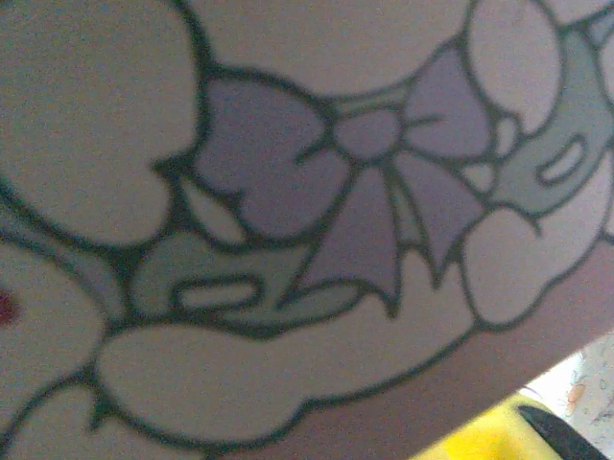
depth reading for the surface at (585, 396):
20.6 centimeters
